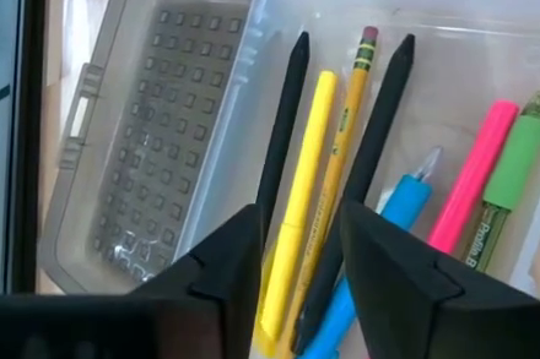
need to line up on the black pen at pixel 400,65, how much each way
=> 46 mm to the right and 33 mm up.
Give the fingertip-relative position of the yellow pencil at pixel 318,230, gripper frame.
=> 12 mm to the right, 38 mm down and 59 mm forward.
how far left or right do the fingers have to go to be in line with the green pen at pixel 503,191
=> 75 mm to the right.
Estimate the distance from the fingertips to the yellow marker at pixel 293,223.
=> 76 mm.
What is the depth value of the green pen at pixel 503,191?
=> 142 mm.
